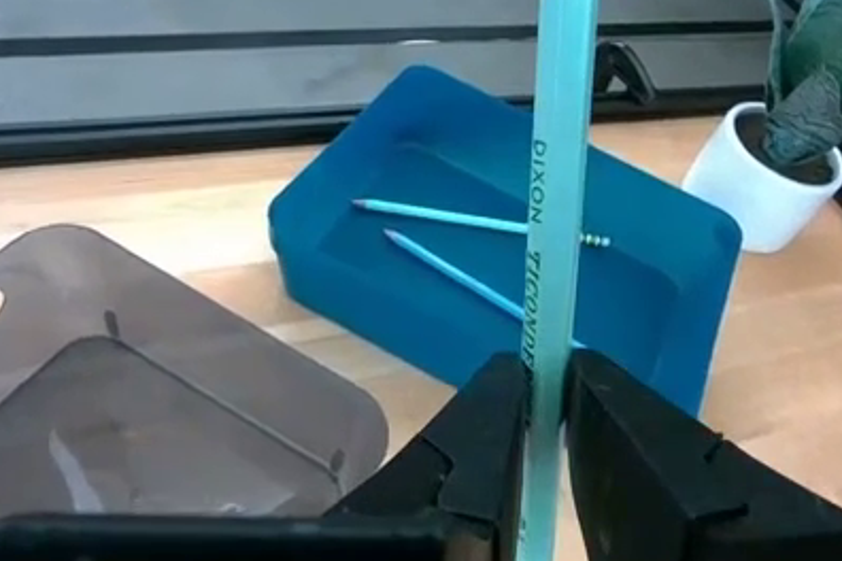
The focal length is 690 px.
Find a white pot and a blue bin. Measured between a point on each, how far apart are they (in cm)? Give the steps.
White pot: pixel (770, 202), depth: about 50.5 cm
Blue bin: pixel (430, 149), depth: about 52.3 cm
Offset in the image plane: about 25.5 cm
Depth offset = 52.3 - 50.5 = 1.8 cm
Straight-line distance = sqrt(offset in the image plane^2 + depth offset^2) = sqrt(25.5^2 + 1.8^2) = 25.6 cm
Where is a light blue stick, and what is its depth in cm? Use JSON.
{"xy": [553, 292], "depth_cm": 9.6}
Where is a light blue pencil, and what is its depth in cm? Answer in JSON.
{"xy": [402, 239], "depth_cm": 45.8}
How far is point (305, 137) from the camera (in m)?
0.501
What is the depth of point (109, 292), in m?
0.346
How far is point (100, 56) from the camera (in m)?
1.816
